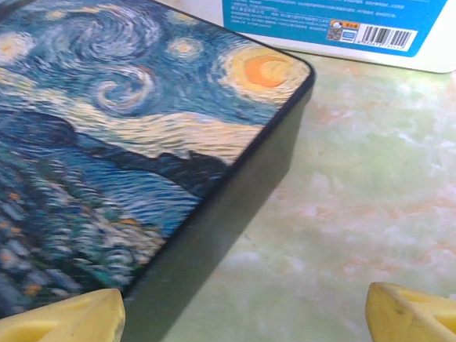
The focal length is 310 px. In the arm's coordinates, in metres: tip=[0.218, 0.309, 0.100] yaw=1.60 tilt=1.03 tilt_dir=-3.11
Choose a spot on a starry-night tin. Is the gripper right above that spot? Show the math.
Starry-night tin: pixel (143, 122)
Where the gripper would land: (246, 340)
Gap right in the image: about -0.046 m
Gap up in the image: about 0.081 m
Image right, in the arm's axes = (cos(yaw), sin(yaw)) = (cos(1.60), sin(1.60)) = (-0.029, 1.000)
Image up, in the arm's axes = (-sin(yaw), cos(yaw)) = (-1.000, -0.029)
Move = gap right * image right + gap up * image up = -0.046 * (-0.029, 1.000) + 0.081 * (-1.000, -0.029) = (-0.080, -0.048) m
New position = tip + move = (0.218, 0.309) + (-0.080, -0.048) = (0.138, 0.261) m
Distance to move = sqrt((-0.080)^2 + (-0.048)^2) = 0.093 m
Lined up (within 0.02 m)? 0.093 >= 0.02, so no
